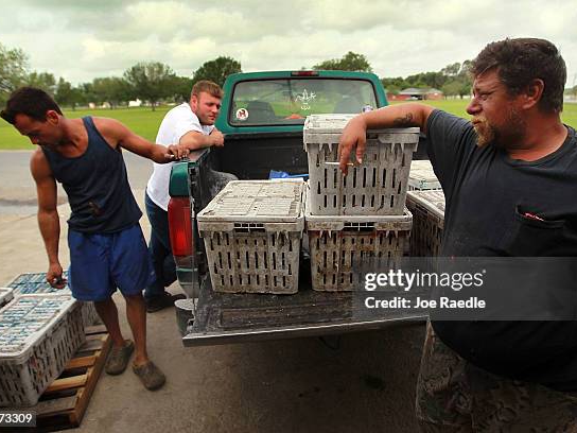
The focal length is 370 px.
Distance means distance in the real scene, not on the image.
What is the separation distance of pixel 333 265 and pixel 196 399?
4.77 feet

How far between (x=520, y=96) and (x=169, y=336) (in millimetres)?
3137

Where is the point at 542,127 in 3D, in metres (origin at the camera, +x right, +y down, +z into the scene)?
(0.87, -0.30, 1.26)

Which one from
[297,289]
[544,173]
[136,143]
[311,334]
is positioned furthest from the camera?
[136,143]

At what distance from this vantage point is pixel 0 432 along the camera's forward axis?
236cm

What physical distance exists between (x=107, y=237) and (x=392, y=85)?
150 ft

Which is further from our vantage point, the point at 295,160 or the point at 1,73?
the point at 1,73

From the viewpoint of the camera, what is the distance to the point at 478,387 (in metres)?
1.46

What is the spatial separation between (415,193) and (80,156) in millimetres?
2125

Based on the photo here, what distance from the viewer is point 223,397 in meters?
2.60

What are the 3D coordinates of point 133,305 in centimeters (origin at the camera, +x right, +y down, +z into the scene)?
(-114, 65, 275)

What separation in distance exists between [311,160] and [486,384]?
1.20 m

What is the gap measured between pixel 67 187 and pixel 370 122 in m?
1.94

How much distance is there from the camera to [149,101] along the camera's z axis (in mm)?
78232

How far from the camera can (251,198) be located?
222 centimetres

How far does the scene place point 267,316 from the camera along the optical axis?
1862 mm

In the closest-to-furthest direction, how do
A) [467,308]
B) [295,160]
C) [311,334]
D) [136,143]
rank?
[467,308]
[311,334]
[136,143]
[295,160]

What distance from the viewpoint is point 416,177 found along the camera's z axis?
105 inches

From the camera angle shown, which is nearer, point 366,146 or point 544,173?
point 544,173

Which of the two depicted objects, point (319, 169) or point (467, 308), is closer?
point (467, 308)

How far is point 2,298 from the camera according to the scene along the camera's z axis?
9.76 ft

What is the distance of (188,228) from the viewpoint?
87.1 inches

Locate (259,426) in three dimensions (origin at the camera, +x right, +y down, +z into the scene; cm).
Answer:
(-18, 132, 235)
